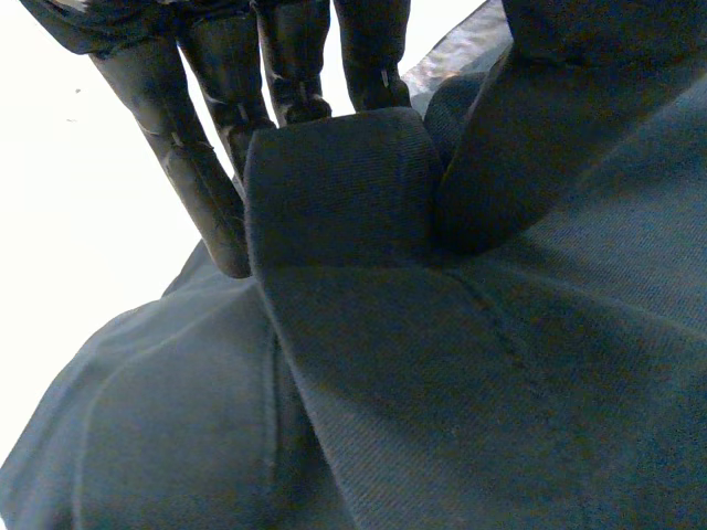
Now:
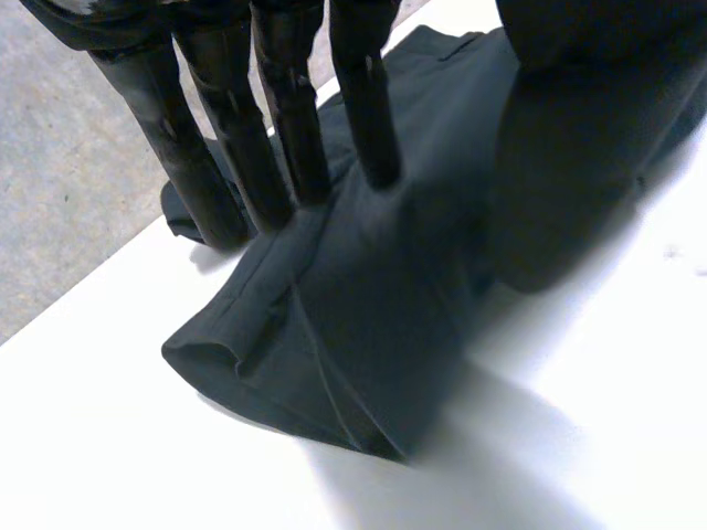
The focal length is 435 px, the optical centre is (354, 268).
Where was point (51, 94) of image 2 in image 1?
out of view
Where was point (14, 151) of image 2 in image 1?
out of view
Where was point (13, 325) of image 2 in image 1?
out of view
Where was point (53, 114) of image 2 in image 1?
out of view
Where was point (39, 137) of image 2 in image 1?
out of view
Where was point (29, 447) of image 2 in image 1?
out of view
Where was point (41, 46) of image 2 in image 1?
out of view
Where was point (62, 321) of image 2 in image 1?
out of view
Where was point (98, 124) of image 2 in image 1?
out of view
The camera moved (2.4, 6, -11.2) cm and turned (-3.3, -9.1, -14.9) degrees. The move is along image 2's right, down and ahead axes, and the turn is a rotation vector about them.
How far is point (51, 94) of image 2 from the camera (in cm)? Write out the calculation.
Same point in image 1: out of view, so can't triangulate
Estimated depth ≈ 57.5 cm
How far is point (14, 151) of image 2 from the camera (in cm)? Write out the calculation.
Same point in image 1: out of view, so can't triangulate
Estimated depth ≈ 56.7 cm
